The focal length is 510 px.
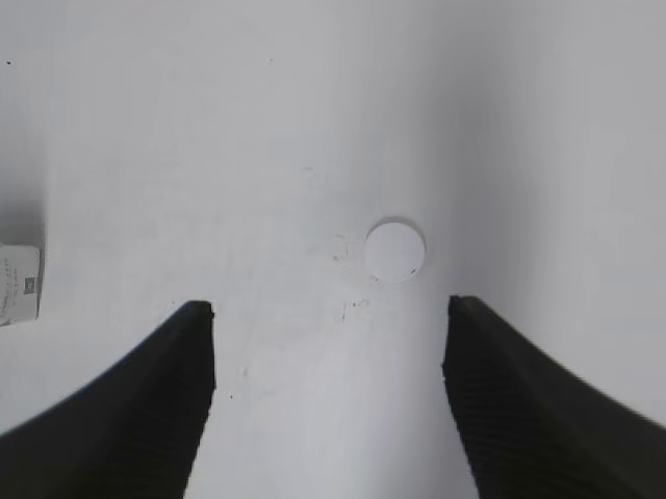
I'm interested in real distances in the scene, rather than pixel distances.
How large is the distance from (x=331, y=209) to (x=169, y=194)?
112 mm

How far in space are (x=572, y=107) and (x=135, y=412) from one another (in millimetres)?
311

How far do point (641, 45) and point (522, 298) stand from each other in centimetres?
16.8

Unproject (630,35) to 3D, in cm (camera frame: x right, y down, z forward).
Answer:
(17.7, -11.7, 30.9)

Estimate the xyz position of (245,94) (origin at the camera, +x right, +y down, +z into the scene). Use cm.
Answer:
(-6.0, -9.1, 34.2)

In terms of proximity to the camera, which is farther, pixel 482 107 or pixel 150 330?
pixel 150 330

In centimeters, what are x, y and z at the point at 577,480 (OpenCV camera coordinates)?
(2.9, 3.0, 6.2)

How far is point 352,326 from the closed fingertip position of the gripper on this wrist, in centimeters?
21.4

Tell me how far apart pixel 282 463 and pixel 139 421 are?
28.7cm

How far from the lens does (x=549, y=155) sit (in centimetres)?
31.5

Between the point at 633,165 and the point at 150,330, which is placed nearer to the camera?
the point at 633,165

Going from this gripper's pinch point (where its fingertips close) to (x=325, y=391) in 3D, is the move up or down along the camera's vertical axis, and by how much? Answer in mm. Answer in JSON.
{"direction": "down", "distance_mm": 80}

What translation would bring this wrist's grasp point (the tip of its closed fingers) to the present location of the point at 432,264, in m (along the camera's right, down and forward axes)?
(0.063, -0.004, 0.204)

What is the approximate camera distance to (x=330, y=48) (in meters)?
0.33

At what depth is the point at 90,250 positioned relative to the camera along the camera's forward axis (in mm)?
358

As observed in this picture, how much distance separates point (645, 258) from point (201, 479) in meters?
0.32

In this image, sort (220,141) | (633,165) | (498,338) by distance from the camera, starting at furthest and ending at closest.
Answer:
(220,141) → (633,165) → (498,338)

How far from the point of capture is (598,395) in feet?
0.26

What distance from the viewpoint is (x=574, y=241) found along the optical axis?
313 millimetres

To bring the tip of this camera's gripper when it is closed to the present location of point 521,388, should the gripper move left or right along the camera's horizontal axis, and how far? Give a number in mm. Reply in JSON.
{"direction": "right", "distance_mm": 31}

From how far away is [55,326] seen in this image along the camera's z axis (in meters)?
0.36

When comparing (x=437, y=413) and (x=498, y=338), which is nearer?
(x=498, y=338)

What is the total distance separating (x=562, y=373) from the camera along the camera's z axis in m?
0.09

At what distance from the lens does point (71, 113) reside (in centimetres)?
35.9

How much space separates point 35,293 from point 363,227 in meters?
0.23

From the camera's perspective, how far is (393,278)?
0.32 metres

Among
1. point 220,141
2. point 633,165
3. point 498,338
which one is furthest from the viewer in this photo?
point 220,141
